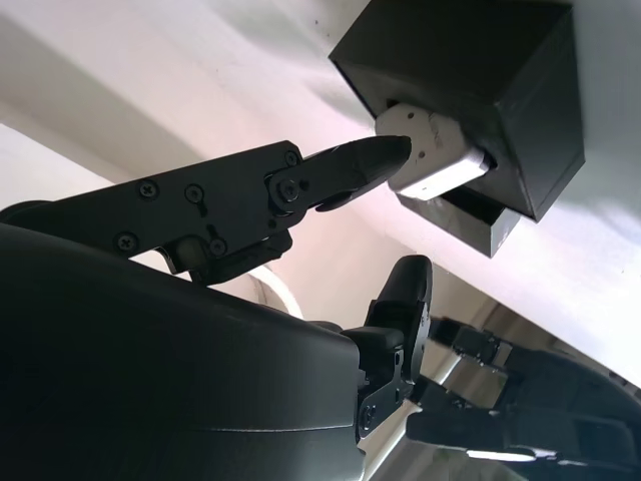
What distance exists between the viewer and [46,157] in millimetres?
696

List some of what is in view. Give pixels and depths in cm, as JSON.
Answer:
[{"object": "box", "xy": [481, 70], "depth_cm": 12.8}]

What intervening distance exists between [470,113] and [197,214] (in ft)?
0.337

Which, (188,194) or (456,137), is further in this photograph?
(456,137)

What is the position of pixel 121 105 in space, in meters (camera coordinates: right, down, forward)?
(-0.417, -0.273, 0.785)

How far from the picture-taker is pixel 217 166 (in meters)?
0.087

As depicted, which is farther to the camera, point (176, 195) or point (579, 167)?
point (579, 167)

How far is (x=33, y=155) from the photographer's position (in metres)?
0.687

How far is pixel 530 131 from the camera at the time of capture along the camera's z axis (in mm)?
141

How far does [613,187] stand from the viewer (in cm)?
19.6

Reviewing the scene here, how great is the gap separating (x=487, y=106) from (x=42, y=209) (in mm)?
123

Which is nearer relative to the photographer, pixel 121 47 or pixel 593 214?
pixel 593 214

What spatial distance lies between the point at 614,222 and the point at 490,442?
14.9 centimetres

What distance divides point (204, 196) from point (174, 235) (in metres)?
0.011

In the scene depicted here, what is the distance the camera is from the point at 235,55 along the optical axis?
452 mm

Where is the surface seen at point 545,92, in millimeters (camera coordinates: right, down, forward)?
(75, -51, 135)

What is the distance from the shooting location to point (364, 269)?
4.336 ft

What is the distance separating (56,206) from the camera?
6.8 centimetres
